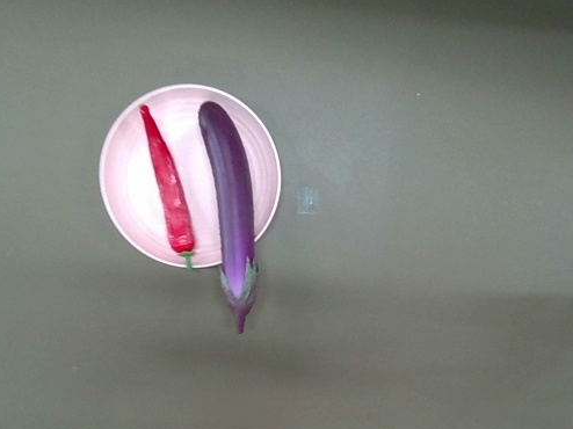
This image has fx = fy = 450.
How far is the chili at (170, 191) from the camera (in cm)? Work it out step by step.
True size: about 15.8 cm
Edge pixels: (156, 123), (187, 266)
Apparent size = sqrt((187 - 156)^2 + (266 - 123)^2) = 146 px
Distance = focal length * true size / apparent size = 450 * 15.8 / 146 = 48.7 cm
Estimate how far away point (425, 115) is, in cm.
51.1
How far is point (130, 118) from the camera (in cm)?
48.5
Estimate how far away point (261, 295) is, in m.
0.540
